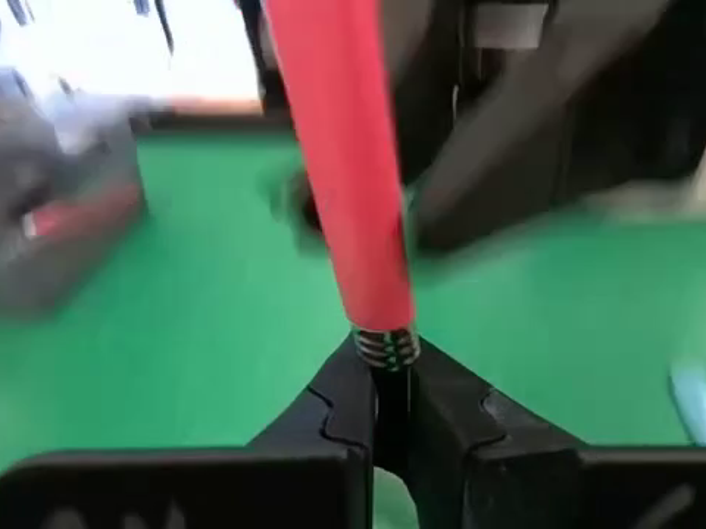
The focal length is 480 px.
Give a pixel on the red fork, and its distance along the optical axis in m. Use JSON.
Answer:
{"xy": [337, 162], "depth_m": 0.067}

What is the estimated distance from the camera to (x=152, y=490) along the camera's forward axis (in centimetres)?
3.5

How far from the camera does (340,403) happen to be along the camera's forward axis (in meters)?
0.07

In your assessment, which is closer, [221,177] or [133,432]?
[133,432]

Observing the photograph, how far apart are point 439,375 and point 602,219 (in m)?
0.36

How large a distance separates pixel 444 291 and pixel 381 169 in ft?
0.87

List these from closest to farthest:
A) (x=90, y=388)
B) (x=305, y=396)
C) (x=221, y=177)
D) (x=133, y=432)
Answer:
(x=305, y=396), (x=133, y=432), (x=90, y=388), (x=221, y=177)

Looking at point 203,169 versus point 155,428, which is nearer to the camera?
point 155,428

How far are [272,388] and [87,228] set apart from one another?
8.00 inches

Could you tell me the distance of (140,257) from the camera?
0.38 m

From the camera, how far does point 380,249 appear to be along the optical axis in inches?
2.97

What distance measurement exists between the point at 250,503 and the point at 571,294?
0.32 metres

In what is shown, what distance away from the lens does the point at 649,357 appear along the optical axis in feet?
0.90

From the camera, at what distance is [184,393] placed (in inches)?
10.79

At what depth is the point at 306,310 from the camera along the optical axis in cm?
32.1

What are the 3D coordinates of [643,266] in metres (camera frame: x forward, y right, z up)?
(0.334, 0.202, -0.002)

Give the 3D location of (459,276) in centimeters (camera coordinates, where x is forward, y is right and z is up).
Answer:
(33.8, 7.5, -0.9)

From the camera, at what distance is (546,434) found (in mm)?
61
